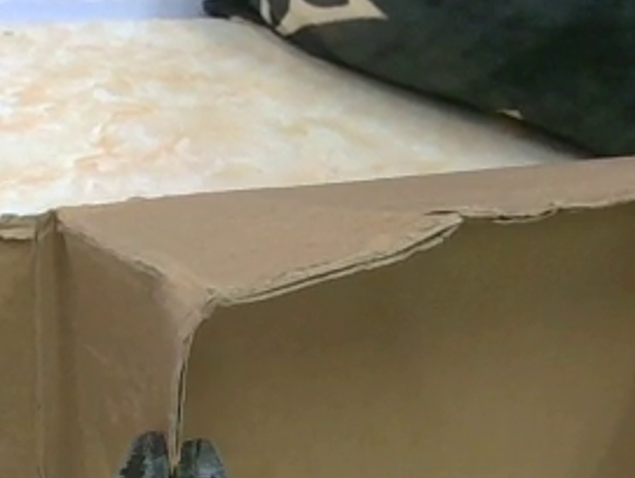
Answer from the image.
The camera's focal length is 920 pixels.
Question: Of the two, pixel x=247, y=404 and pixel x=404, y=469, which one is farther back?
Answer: pixel x=404, y=469

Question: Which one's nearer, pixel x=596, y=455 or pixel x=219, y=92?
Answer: pixel x=596, y=455

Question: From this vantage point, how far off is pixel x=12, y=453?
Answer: ~181 mm

